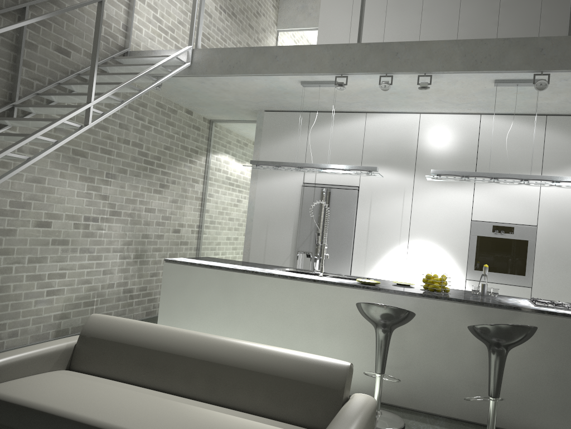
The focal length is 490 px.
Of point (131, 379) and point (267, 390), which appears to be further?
point (131, 379)

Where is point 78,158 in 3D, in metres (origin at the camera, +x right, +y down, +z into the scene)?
(-2.22, -0.60, 5.31)

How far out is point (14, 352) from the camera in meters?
2.86

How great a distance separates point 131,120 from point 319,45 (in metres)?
2.53

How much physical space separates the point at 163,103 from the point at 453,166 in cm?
384

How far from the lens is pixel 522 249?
5633 mm

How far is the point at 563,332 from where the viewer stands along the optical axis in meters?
3.79

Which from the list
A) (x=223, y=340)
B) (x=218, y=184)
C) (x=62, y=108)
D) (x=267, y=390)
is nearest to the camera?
(x=267, y=390)

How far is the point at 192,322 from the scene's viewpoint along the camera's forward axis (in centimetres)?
488

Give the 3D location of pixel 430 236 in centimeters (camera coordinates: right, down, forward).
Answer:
(175, 26, 599)

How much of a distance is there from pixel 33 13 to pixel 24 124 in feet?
3.86

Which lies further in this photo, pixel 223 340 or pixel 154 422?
pixel 223 340

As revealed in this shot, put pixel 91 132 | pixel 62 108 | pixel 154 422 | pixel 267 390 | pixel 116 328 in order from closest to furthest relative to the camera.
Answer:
pixel 154 422, pixel 267 390, pixel 116 328, pixel 62 108, pixel 91 132

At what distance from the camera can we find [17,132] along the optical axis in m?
4.57

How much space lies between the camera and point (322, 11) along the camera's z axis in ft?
29.2

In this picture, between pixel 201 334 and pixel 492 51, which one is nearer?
pixel 201 334

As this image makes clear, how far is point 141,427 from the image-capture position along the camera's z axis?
2315 millimetres

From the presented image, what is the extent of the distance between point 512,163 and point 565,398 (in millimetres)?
2841

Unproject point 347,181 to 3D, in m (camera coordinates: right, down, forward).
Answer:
(0.79, -0.43, 6.38)

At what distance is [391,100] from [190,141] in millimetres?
3114

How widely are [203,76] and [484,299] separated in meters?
3.67

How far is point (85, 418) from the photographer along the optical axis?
2.37 m

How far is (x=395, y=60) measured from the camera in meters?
4.75
